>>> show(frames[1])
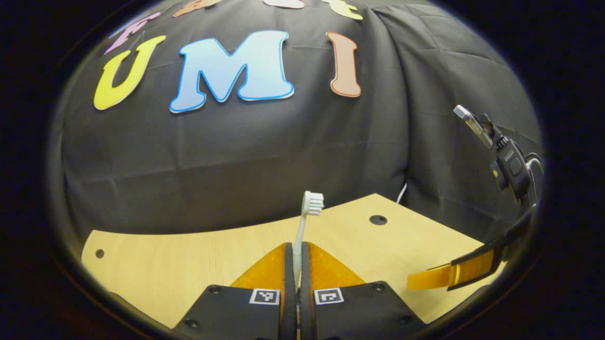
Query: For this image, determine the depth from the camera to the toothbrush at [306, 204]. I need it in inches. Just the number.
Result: 5.8
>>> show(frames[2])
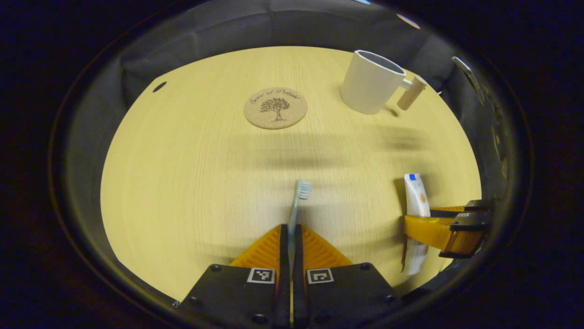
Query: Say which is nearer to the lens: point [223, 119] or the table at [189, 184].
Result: table at [189, 184]
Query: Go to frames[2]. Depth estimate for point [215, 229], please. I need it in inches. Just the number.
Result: 5.0
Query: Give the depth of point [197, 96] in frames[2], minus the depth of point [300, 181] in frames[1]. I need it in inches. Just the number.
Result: -13.9
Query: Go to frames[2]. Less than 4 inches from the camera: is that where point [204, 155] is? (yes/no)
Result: No
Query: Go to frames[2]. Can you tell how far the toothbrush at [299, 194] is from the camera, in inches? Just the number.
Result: 5.6
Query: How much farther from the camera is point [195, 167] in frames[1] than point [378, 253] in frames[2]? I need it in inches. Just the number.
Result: 11.6
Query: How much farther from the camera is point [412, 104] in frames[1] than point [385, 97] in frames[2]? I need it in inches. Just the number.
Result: 19.7
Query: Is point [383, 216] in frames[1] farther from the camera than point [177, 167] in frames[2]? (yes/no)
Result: Yes
